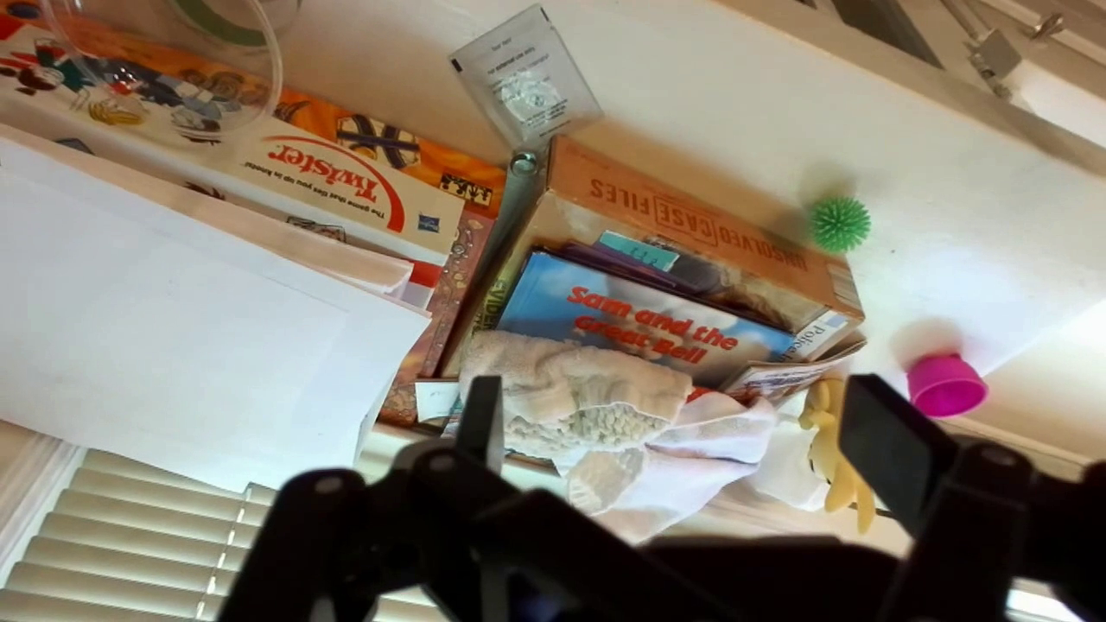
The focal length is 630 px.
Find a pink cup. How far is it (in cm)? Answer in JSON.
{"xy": [947, 383], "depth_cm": 53.9}
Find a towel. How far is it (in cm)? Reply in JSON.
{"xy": [571, 381], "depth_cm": 43.7}
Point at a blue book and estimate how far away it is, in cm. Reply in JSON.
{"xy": [639, 315], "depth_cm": 43.9}
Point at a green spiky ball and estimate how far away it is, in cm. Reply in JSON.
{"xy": [840, 224], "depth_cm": 44.2}
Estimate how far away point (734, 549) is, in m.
0.095
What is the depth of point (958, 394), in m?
0.540
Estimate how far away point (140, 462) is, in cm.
51.9
